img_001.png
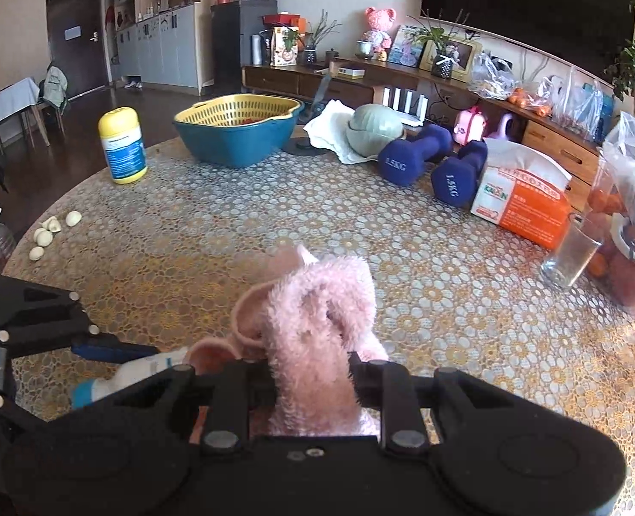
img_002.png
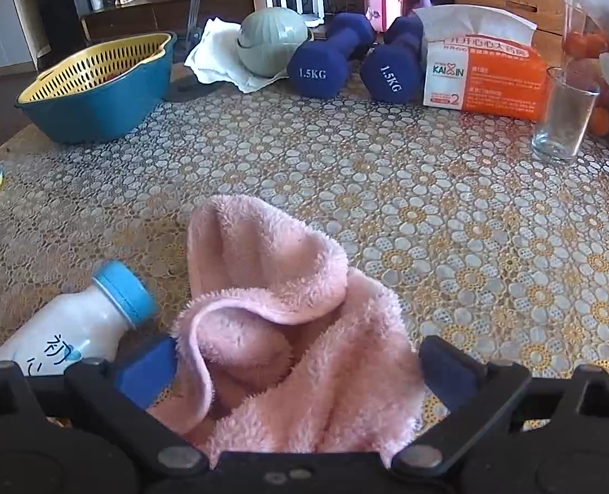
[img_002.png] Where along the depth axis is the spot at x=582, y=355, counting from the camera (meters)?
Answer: 0.195 m
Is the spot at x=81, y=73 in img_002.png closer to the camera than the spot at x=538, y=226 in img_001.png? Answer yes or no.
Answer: No
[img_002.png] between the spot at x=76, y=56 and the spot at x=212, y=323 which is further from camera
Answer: The spot at x=76, y=56
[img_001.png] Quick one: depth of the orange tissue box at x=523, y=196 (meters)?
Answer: 0.326 m
